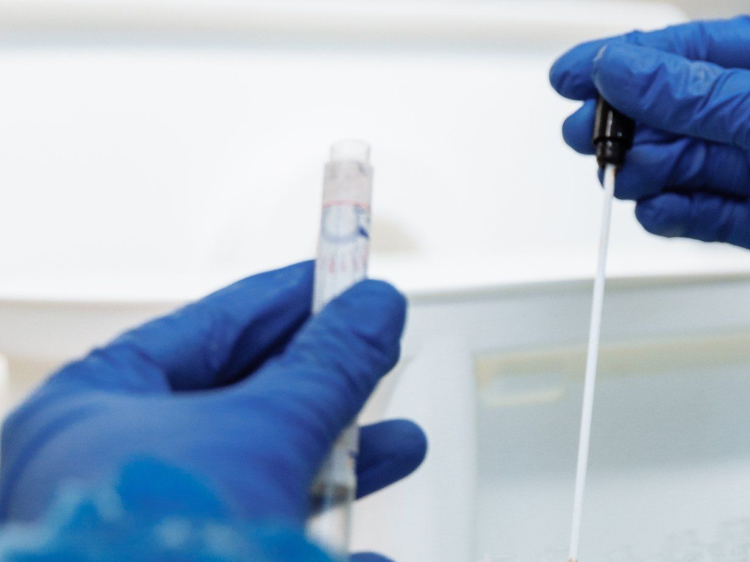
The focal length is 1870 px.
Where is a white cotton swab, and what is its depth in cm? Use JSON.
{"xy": [587, 398], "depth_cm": 61.5}
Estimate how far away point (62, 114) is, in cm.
88.1
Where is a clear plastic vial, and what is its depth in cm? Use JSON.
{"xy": [326, 288], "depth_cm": 52.4}
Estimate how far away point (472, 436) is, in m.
0.634
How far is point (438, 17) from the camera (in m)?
0.960
